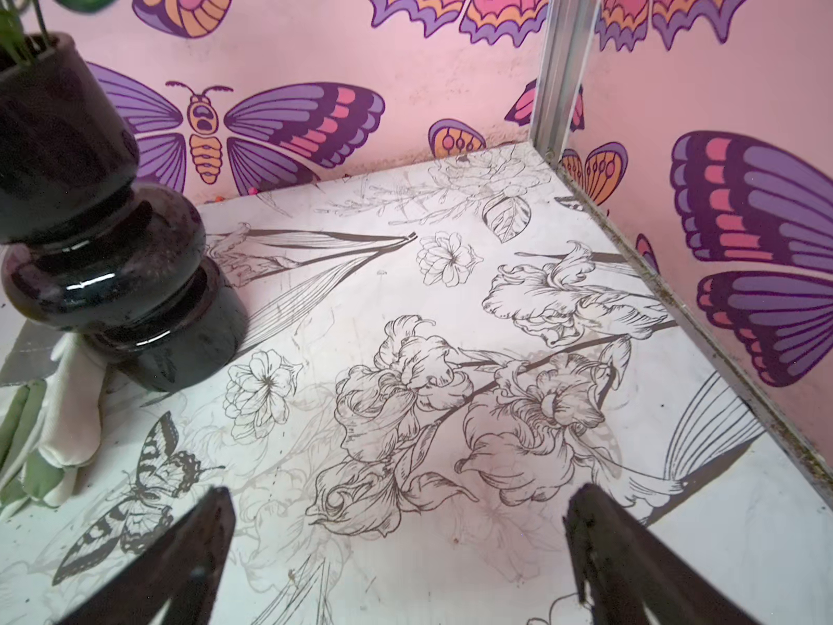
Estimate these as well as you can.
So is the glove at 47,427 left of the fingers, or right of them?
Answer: left
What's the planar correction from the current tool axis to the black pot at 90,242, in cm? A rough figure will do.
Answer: left 17, up 3
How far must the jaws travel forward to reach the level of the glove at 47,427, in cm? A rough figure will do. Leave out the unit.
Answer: 7
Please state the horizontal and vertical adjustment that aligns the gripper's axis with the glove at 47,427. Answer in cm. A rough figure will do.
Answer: left 19, down 5
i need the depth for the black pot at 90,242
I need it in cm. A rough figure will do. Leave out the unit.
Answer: 18
